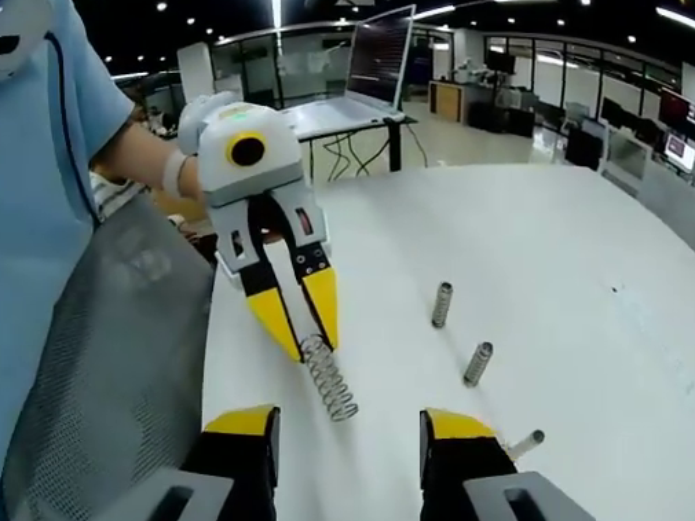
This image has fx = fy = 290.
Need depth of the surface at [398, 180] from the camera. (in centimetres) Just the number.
62.3
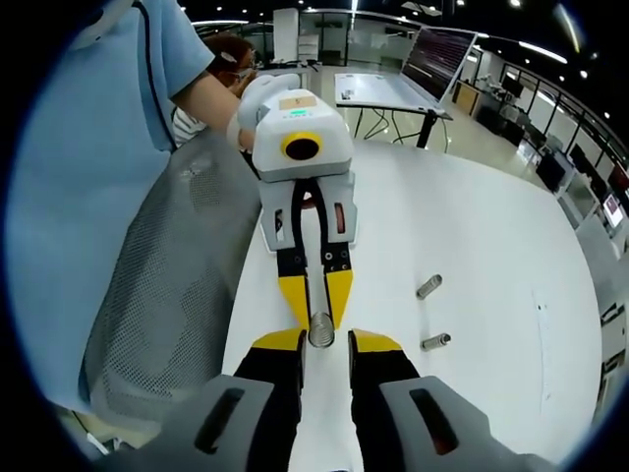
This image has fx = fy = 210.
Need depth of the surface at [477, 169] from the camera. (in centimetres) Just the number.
48.9
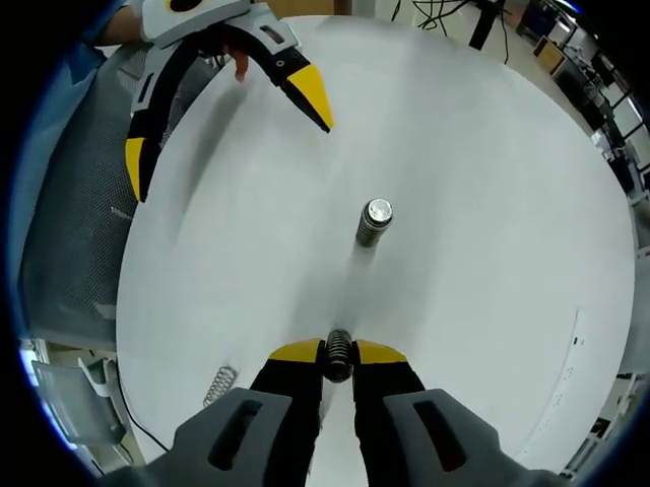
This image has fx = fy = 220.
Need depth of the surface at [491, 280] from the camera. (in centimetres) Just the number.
14.3
